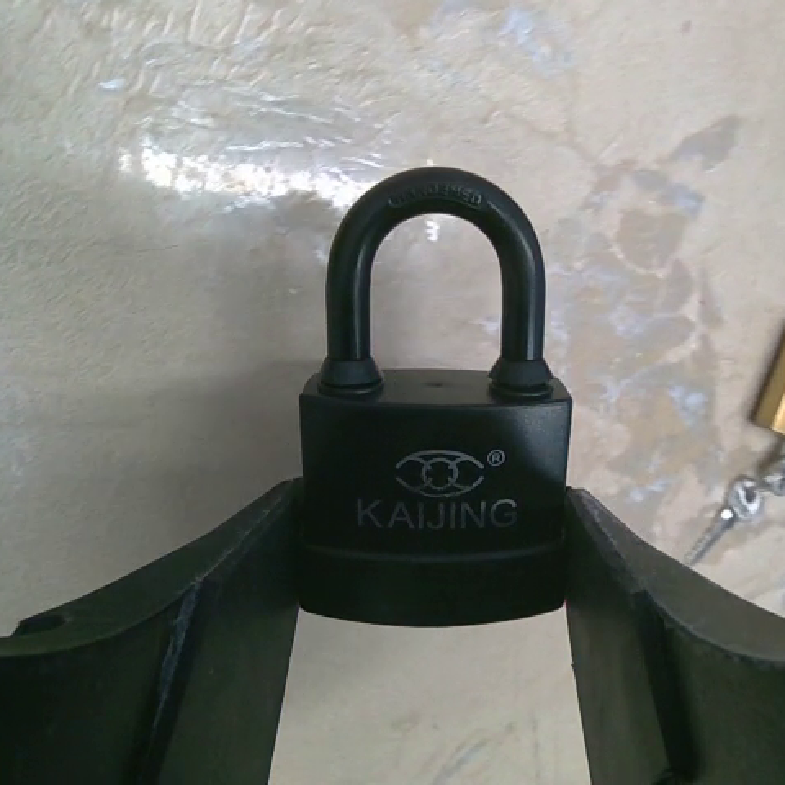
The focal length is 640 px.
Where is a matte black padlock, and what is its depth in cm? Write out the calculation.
Location: (432, 515)
Opposite edges: (435, 167), (435, 625)
Size in pixels = 625 - 167 = 458 px
True size ≈ 8.5 cm
Depth = focal length × true size / size in pixels = 640 × 8.5 / 458 = 11.9 cm
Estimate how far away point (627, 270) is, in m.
0.203
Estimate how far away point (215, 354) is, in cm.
14.6
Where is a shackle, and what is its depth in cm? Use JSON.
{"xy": [432, 188], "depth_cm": 11.1}
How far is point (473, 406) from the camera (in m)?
0.116
